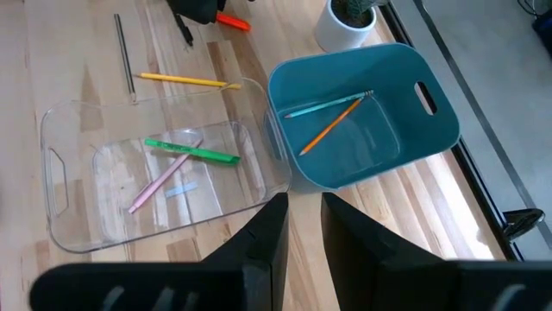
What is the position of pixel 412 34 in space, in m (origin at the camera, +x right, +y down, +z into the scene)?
(0.923, -0.861, 1.957)

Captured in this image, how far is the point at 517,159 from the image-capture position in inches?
70.87

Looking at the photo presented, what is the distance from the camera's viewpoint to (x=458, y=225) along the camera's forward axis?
501 mm

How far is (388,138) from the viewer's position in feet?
1.721

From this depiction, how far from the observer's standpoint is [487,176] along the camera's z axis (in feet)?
5.553

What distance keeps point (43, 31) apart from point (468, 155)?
0.774m

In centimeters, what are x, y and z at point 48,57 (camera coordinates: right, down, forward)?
(-35.9, -15.2, 42.6)

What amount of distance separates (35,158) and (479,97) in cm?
231.9

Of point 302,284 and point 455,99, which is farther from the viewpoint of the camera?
point 455,99

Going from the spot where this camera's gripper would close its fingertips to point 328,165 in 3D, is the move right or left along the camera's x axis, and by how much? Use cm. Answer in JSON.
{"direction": "right", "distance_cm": 6.9}

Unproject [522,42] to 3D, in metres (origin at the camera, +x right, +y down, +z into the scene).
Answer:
(1.931, -0.912, 2.225)

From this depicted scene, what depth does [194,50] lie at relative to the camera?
1.609ft

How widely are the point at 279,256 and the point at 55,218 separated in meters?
0.417

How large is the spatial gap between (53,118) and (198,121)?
7.97 inches

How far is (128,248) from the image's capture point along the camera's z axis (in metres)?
0.371

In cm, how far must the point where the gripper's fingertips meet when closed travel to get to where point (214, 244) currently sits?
32.7

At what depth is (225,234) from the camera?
0.407 m

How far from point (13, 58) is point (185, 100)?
0.252 m

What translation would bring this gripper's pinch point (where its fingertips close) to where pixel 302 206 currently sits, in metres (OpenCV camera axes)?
(0.023, 0.060, 0.338)

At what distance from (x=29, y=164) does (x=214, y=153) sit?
0.244 metres

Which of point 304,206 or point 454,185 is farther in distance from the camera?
point 454,185

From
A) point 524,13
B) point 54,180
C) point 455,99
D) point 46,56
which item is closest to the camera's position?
point 54,180

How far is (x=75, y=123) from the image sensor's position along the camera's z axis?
40.3 centimetres

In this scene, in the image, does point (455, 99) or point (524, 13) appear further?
point (524, 13)

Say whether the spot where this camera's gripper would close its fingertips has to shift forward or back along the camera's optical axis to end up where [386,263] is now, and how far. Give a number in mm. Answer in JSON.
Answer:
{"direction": "back", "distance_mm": 52}

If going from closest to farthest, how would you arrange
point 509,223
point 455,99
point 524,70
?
point 509,223
point 455,99
point 524,70

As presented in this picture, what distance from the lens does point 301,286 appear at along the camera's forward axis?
1.334 ft
